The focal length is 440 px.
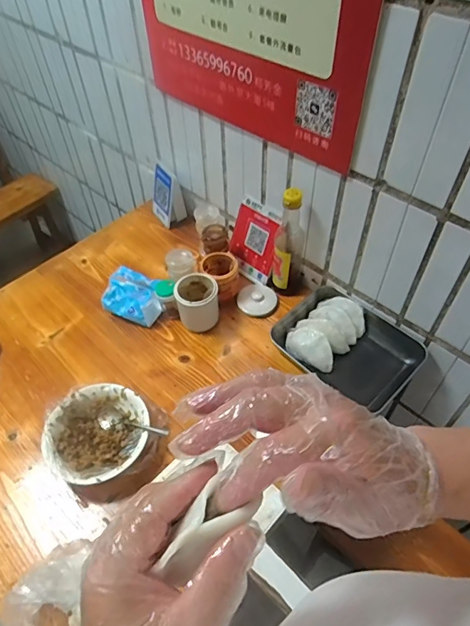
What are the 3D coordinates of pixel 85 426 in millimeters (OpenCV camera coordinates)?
(-258, 196, 754)

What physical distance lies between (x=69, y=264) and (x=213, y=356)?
0.442 meters

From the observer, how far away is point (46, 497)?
709mm

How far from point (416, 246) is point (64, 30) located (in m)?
0.982

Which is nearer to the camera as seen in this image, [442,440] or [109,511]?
[442,440]

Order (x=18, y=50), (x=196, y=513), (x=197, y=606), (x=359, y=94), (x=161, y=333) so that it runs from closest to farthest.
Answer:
(x=197, y=606), (x=196, y=513), (x=359, y=94), (x=161, y=333), (x=18, y=50)

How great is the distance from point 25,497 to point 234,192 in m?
0.711

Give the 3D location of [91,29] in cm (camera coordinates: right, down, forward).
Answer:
(-32.3, -63.9, 98.6)

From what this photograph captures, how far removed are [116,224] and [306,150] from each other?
1.978ft

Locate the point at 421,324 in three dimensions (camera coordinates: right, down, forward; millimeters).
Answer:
(346, 22, 810)

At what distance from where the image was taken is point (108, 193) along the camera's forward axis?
1460mm

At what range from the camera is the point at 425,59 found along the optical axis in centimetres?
54.4

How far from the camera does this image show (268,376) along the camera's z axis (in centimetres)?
27.4

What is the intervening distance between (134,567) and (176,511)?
0.033m

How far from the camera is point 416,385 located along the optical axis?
938mm

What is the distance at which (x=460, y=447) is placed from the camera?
11.08 inches

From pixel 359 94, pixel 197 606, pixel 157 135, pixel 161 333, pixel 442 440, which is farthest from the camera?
pixel 157 135

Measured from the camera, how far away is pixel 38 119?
1.504 meters

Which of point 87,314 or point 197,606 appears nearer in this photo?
point 197,606

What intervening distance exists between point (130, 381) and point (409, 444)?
2.153 ft

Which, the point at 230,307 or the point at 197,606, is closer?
the point at 197,606

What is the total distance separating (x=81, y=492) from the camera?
718 mm

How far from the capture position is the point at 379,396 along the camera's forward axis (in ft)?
2.810
